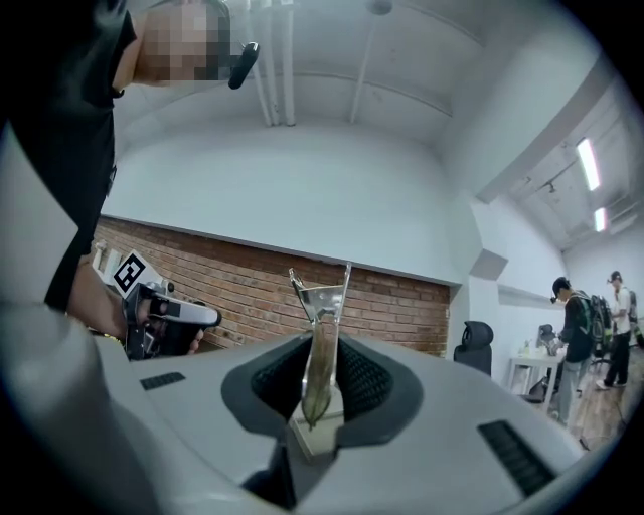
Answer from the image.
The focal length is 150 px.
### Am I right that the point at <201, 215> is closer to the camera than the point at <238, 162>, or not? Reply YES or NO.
YES.

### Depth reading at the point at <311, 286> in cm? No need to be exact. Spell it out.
Ninety-five centimetres.

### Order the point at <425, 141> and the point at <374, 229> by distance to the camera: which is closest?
The point at <374, 229>.

